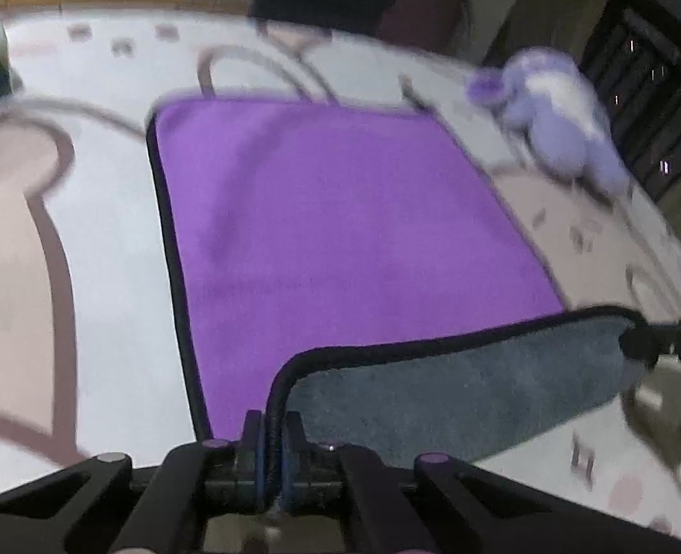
Pixel <217, 372> is it farther from camera than pixel <470, 275>?
No
The purple towel at <340, 210> or pixel <452, 440>, farther from camera?
purple towel at <340, 210>
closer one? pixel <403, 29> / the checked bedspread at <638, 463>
Checked bedspread not visible
What's the distance to pixel <174, 499> from the camera position (mm)?
73
